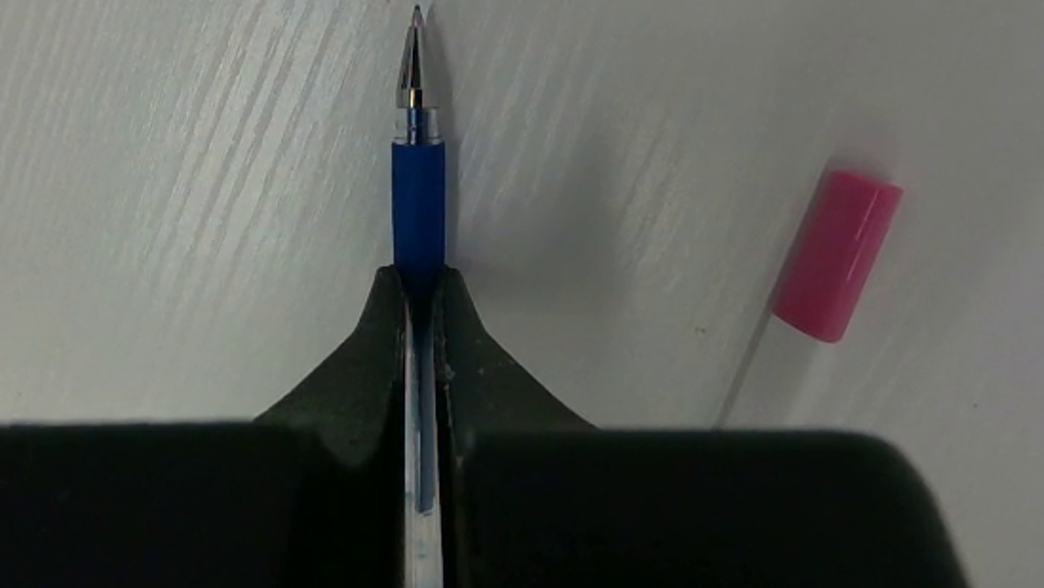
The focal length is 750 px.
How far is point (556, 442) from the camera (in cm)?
3.5
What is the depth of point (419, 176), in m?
0.140
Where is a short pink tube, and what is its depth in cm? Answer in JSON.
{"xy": [837, 254], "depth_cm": 13.5}
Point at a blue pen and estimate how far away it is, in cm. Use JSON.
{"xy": [419, 193], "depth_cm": 14.1}
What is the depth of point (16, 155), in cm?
15.8
